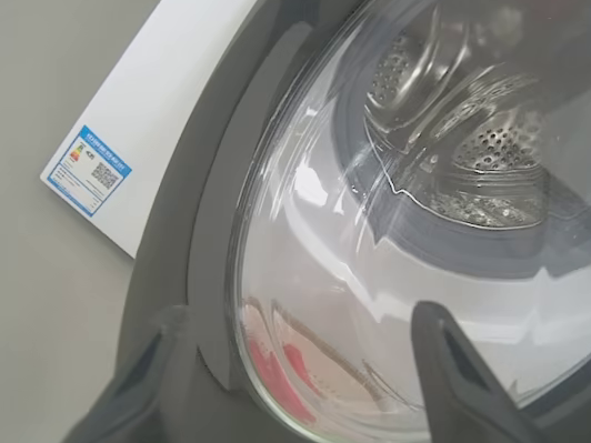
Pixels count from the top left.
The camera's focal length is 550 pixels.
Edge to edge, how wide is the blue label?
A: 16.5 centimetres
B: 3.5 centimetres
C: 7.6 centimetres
C
